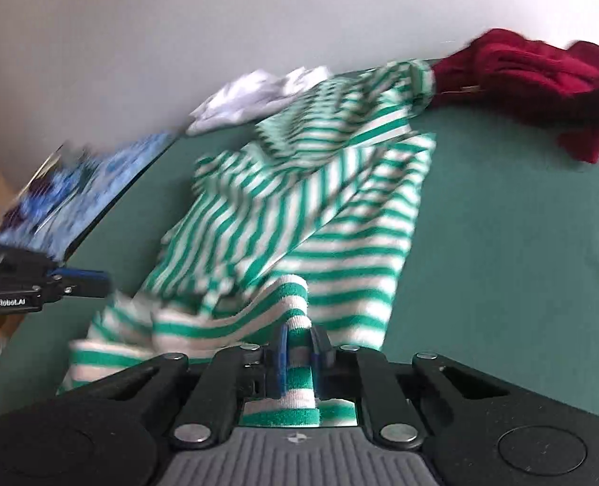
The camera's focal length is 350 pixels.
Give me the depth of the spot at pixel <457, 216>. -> Close to 0.267 m.
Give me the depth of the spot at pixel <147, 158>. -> Close to 0.725 m.
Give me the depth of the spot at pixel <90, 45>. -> Close to 0.737 m.
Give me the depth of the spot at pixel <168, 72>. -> Close to 0.749 m.
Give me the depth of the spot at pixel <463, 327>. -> Close to 0.201 m.
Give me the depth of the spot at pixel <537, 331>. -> Close to 0.180 m.
